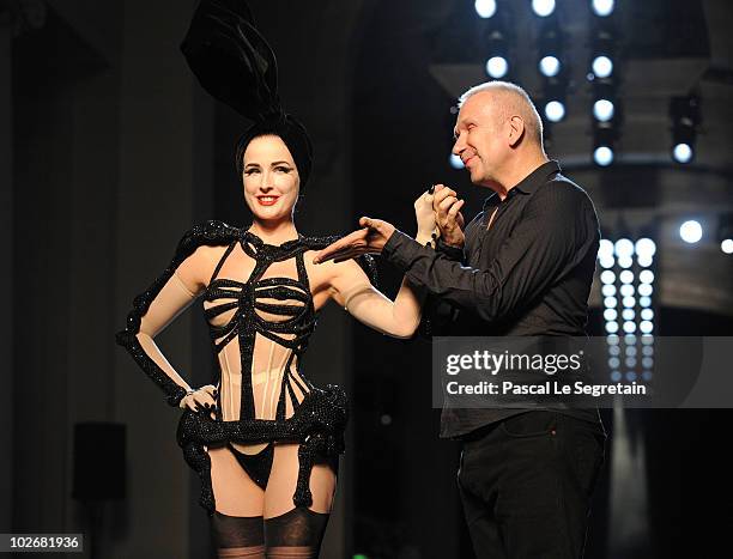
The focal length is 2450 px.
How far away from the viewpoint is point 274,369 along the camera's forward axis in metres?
6.15

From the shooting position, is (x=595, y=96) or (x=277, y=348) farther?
(x=595, y=96)

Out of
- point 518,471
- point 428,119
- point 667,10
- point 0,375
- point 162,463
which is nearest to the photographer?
point 518,471

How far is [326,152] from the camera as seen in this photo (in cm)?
1370

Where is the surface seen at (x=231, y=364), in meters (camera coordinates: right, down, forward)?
(-0.34, 0.21, 6.16)

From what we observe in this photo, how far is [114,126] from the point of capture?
1171 centimetres

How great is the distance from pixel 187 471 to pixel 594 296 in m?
3.88

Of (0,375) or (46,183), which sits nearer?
(0,375)

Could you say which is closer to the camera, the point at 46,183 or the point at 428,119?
the point at 46,183

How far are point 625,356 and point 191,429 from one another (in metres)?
6.16

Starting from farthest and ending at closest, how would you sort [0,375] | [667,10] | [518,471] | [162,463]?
[667,10], [162,463], [0,375], [518,471]

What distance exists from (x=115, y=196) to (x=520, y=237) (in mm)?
6335

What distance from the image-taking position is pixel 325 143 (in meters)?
13.7

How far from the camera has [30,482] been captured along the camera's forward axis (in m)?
11.9

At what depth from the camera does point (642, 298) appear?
1359 centimetres

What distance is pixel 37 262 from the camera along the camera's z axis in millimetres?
11969

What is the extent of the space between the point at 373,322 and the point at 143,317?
80cm

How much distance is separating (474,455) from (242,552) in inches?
28.5

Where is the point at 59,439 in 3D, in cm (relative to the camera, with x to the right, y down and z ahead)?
(-151, 79, 1202)

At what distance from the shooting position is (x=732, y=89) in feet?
43.8

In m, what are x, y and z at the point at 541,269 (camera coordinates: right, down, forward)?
(0.39, -0.02, 5.41)

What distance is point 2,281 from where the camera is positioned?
375 inches

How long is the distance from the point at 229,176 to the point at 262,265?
277 inches
